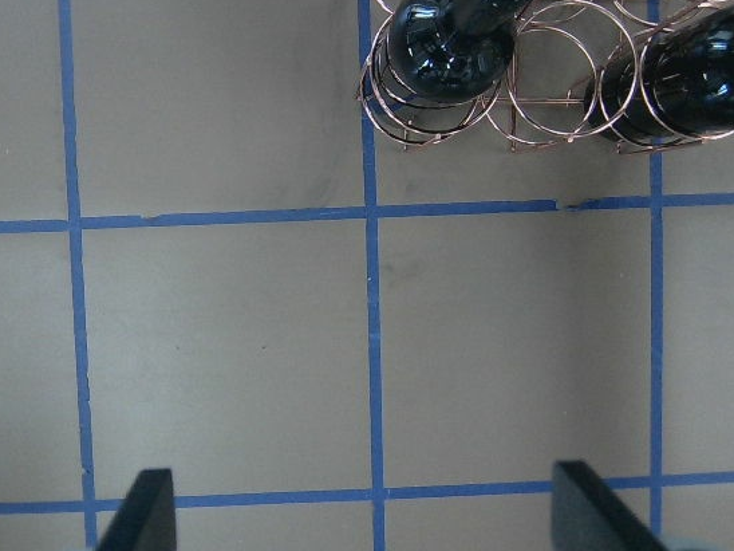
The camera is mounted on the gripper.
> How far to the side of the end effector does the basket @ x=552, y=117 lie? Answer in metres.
0.184 m to the right or so.
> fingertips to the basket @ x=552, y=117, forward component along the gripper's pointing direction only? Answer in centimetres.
36.0 cm in the pointing direction.
